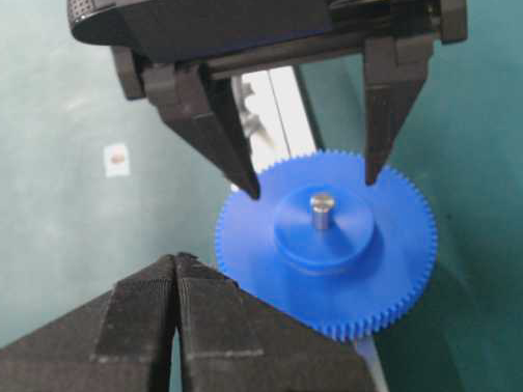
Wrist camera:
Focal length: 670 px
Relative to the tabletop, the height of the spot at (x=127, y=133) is 0.0 centimetres.
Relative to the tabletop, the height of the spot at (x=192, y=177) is 0.0 centimetres.
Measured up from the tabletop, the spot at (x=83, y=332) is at 29.8 centimetres.
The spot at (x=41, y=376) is 30.8 centimetres above the tabletop.
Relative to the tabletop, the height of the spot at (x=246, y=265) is 5.2 centimetres.
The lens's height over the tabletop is 37.1 centimetres.
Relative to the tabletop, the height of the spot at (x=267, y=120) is 2.7 centimetres.
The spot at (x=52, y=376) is 30.8 centimetres above the tabletop.
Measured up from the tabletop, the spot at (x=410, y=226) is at 5.2 centimetres.
